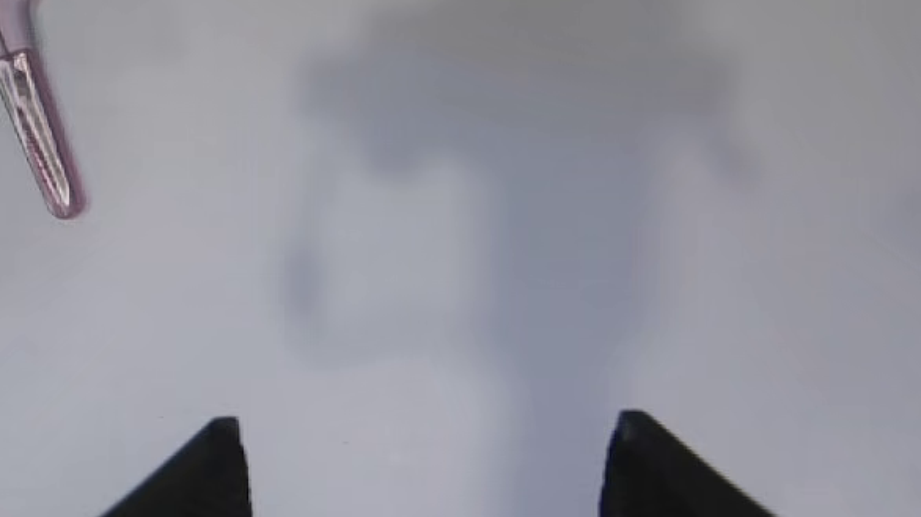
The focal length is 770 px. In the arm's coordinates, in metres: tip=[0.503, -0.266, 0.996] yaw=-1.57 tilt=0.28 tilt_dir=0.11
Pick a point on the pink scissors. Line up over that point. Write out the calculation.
Pink scissors: at (10, 76)
Going straight down, the gripper lands at: (428, 261)
Error right in the image ≈ -0.171 m
Error up in the image ≈ 0.076 m
Image right, in the arm's axes = (cos(yaw), sin(yaw)) = (cos(-1.57), sin(-1.57)) = (0.001, -1.000)
Image up, in the arm's axes = (-sin(yaw), cos(yaw)) = (1.000, 0.001)
Move = error right × image right + error up × image up = -0.171 × (0.001, -1.000) + 0.076 × (1.000, 0.001) = (0.076, 0.171) m
New position = tip + move = (0.503, -0.266) + (0.076, 0.171) = (0.579, -0.095) m
Length of the move = √(0.076² + 0.171²) = 0.187 m
Lined up already (within 0.02 m)? 0.187 ≥ 0.02, so no
